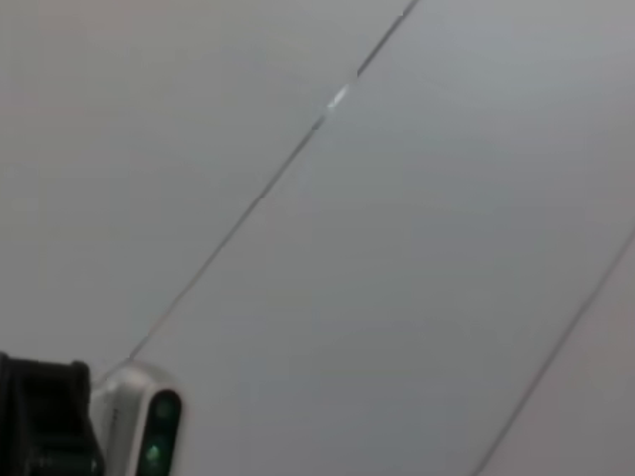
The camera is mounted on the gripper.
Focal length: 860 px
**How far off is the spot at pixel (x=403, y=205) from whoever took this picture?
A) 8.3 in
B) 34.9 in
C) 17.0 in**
B) 34.9 in

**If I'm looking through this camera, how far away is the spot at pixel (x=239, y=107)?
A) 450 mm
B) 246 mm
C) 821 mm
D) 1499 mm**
C) 821 mm

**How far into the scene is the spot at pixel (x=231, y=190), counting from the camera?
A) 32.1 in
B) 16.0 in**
A) 32.1 in

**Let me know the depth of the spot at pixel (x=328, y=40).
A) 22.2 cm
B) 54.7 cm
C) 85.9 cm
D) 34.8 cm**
C) 85.9 cm

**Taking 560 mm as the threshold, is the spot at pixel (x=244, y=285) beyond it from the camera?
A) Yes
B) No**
A) Yes

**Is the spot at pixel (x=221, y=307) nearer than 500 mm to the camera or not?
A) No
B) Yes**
A) No

